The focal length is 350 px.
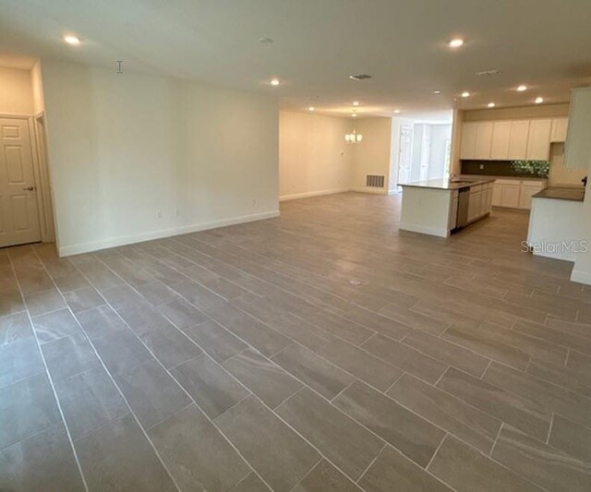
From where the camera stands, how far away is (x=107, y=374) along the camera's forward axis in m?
2.54

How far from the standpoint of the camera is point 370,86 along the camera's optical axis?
638cm

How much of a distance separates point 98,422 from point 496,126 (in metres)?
10.5

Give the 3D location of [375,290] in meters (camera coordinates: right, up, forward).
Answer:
(0.93, -0.51, 4.06)

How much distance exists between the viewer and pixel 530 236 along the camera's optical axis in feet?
18.6

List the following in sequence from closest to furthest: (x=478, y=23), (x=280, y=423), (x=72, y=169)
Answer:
(x=280, y=423), (x=478, y=23), (x=72, y=169)

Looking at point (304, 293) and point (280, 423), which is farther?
point (304, 293)

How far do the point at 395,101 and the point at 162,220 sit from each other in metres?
5.86

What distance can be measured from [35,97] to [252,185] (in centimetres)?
401

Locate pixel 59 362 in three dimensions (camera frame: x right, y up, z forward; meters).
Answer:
(-1.81, -0.89, 2.68)

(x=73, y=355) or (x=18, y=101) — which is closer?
(x=73, y=355)

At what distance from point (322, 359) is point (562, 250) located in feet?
15.6

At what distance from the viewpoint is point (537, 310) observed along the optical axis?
359 centimetres

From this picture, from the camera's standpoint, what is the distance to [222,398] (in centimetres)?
228

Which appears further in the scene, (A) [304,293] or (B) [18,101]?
(B) [18,101]

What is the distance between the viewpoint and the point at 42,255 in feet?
17.5

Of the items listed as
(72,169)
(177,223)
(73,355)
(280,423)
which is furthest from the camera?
(177,223)

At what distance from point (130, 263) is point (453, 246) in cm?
514

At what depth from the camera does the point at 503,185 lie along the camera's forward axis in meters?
9.37

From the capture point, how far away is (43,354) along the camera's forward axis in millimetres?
2773

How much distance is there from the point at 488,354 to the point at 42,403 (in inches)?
126

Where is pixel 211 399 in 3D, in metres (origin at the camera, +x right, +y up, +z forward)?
(-0.55, -1.00, 2.27)

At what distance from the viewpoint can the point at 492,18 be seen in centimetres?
316
